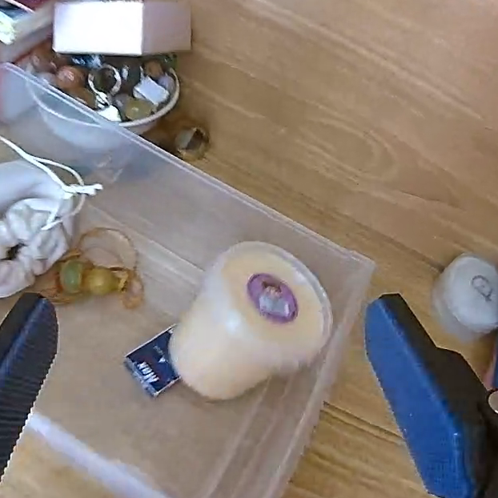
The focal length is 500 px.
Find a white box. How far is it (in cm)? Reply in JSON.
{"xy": [99, 28], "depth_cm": 29.8}
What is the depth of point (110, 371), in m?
0.250
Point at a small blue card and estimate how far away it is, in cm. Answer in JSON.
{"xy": [151, 369], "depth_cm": 24.7}
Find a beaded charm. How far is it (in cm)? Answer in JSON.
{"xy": [89, 278], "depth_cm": 27.1}
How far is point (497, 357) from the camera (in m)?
0.272
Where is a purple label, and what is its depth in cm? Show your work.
Position in the image: (272, 297)
Opposite edges: (251, 277), (293, 319)
Size in pixels = sqrt((293 - 251)**2 + (319 - 277)**2) = 59 px
True size ~ 2.8 cm
Depth = focal length * true size / size in pixels = 500 * 2.8 / 59 = 23.7 cm
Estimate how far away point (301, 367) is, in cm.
21.3
